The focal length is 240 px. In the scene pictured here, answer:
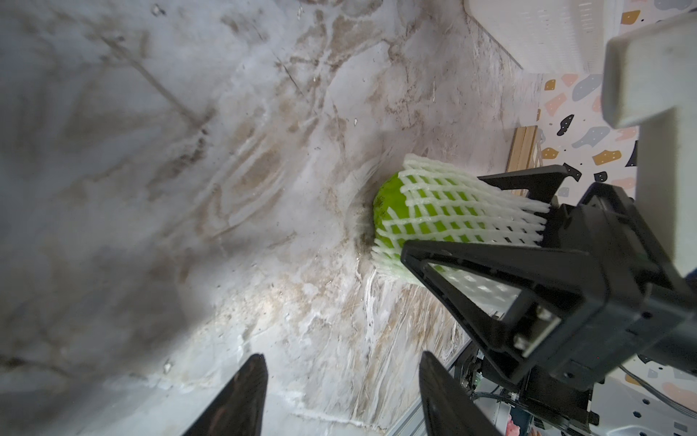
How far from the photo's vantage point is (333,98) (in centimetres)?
14.3

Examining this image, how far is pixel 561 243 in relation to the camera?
0.436 feet

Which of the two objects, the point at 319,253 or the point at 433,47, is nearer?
the point at 319,253

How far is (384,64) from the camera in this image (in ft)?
0.558

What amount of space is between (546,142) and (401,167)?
0.592 meters

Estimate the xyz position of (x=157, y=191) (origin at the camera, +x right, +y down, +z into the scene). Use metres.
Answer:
(-0.070, -0.012, 0.091)

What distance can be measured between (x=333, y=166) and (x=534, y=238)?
0.131 metres

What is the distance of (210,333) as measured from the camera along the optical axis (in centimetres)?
11.1

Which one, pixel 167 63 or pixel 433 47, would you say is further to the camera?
pixel 433 47

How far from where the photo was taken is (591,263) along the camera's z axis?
0.313ft

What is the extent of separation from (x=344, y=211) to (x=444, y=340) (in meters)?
0.253

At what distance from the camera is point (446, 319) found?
12.44 inches

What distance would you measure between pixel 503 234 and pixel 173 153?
0.172 m

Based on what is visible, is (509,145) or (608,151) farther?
(608,151)

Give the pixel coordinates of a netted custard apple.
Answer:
(434, 211)

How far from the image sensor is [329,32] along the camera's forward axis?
13.5 cm

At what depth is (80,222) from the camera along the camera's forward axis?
78 millimetres

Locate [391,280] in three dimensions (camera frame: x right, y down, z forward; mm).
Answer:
(40, 43, 211)
